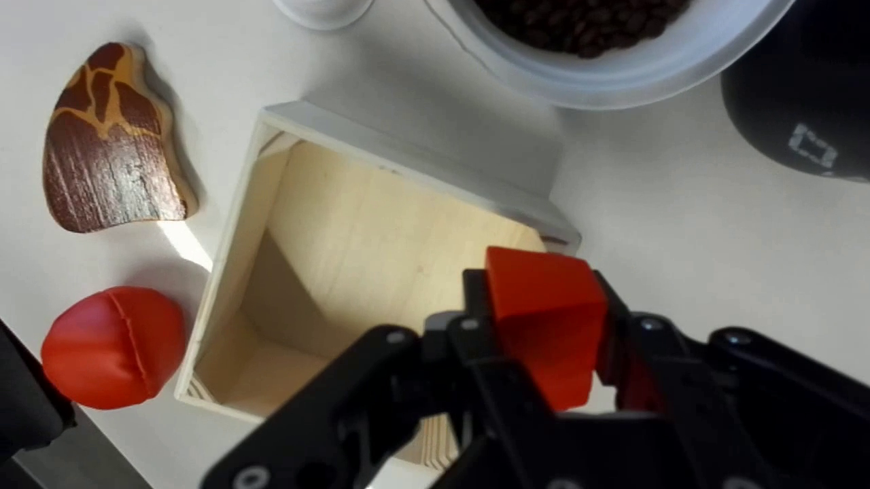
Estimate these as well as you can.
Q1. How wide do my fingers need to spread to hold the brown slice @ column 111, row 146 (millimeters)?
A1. 63 mm

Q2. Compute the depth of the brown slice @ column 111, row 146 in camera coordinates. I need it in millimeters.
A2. 229 mm

